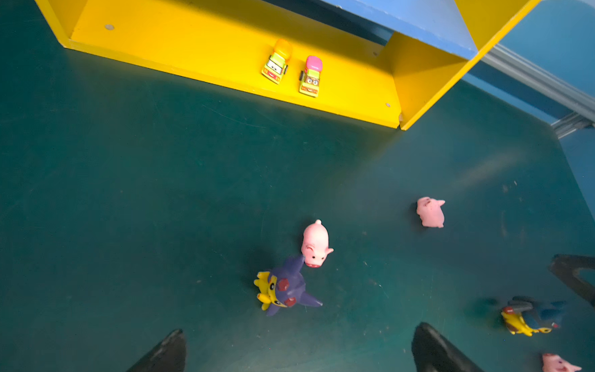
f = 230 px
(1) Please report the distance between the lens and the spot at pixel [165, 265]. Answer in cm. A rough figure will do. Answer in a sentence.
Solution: Along the camera's viewing axis, the spot at pixel [165, 265] is 21 centimeters out.
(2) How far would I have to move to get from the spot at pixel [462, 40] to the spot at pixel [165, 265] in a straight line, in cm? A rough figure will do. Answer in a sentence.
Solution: A string stretched from the spot at pixel [462, 40] to the spot at pixel [165, 265] would measure 41 centimeters.
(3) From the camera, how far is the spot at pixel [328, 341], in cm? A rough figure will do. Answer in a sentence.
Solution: From where the picture was taken, the spot at pixel [328, 341] is about 23 centimeters away.
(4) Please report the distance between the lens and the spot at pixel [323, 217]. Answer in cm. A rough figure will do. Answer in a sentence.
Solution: In this image, the depth of the spot at pixel [323, 217] is roughly 29 centimeters.
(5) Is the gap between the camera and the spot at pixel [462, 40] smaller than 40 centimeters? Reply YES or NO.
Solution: YES.
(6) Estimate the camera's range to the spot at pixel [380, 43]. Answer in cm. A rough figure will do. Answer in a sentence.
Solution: The spot at pixel [380, 43] is at a depth of 52 centimeters.
